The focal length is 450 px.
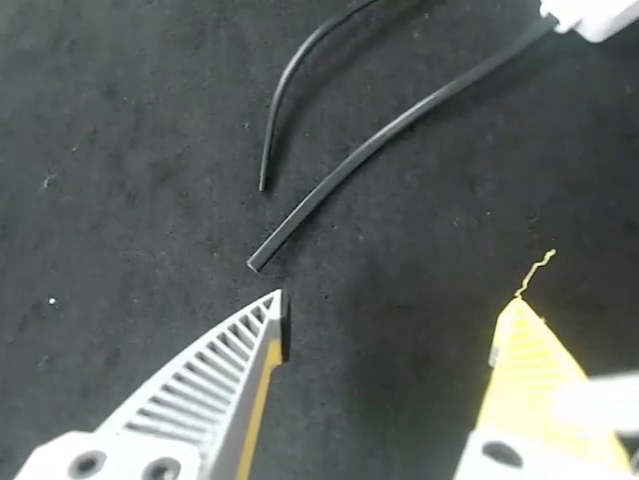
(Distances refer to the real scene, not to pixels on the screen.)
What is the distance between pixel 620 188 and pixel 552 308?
45 millimetres

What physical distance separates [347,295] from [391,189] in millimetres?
41

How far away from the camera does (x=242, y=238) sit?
0.17 metres

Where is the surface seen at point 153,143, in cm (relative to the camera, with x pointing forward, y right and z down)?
(19.2, -6.6, -3.9)

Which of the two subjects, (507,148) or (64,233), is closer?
(507,148)

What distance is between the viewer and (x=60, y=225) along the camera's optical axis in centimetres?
19.4

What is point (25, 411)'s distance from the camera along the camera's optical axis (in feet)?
0.58

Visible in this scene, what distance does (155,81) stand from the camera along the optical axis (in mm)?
199

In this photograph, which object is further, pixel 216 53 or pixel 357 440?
pixel 216 53

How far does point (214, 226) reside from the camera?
0.579 feet

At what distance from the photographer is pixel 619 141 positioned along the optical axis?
0.15m

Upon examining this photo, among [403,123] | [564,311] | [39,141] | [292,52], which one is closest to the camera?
[564,311]

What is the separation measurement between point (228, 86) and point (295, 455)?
0.469 feet

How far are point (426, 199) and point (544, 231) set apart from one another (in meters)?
0.04

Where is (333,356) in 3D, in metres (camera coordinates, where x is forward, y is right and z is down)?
(0.155, 0.008, 0.041)

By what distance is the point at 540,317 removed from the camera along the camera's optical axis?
14.2 cm

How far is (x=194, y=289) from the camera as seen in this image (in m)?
0.17

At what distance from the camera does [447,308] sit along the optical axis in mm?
149

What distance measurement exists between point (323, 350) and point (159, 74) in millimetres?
138

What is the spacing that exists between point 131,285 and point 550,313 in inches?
5.91

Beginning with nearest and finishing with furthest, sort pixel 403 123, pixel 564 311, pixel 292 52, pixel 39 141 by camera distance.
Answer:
pixel 564 311 → pixel 403 123 → pixel 292 52 → pixel 39 141

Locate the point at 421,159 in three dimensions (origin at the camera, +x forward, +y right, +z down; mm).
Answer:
(163, 40, -27)

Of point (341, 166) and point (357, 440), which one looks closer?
point (357, 440)
